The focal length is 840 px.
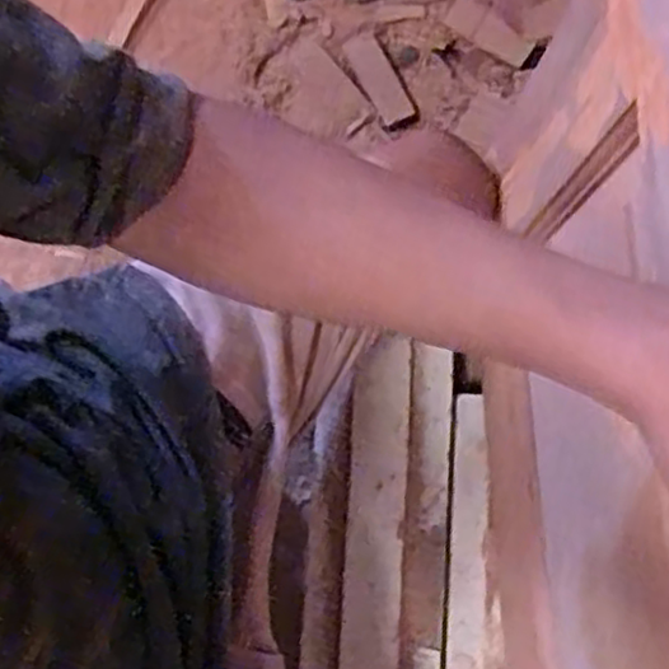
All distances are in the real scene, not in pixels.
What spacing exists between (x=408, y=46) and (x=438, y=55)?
33mm

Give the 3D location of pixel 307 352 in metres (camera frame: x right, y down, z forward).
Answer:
(-0.018, 0.014, 0.604)

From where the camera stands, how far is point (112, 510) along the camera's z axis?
515mm

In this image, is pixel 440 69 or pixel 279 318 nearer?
pixel 279 318

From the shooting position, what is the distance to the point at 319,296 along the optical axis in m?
0.332

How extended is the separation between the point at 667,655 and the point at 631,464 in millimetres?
102

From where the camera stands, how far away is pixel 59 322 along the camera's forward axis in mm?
569

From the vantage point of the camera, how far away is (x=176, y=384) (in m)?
0.562

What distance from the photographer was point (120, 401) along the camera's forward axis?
0.548 m

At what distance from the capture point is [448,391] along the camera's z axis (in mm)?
781

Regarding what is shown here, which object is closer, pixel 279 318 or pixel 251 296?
pixel 251 296

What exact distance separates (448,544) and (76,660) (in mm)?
378

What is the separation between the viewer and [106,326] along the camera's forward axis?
57.0 cm

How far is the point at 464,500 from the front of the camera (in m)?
0.764

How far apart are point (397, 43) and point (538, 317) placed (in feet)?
2.280

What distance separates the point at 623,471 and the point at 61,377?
1.113 ft

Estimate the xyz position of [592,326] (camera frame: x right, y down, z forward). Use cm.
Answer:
(9.2, -0.3, 29.3)

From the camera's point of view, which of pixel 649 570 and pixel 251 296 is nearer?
pixel 251 296

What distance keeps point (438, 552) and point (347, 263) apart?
489 mm

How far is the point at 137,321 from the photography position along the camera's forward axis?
57.4cm

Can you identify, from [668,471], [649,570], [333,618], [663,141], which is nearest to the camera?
[668,471]

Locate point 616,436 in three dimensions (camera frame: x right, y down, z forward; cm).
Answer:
(15.9, 5.8, 46.1)

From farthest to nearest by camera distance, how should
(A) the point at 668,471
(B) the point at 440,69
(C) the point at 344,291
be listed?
1. (B) the point at 440,69
2. (C) the point at 344,291
3. (A) the point at 668,471
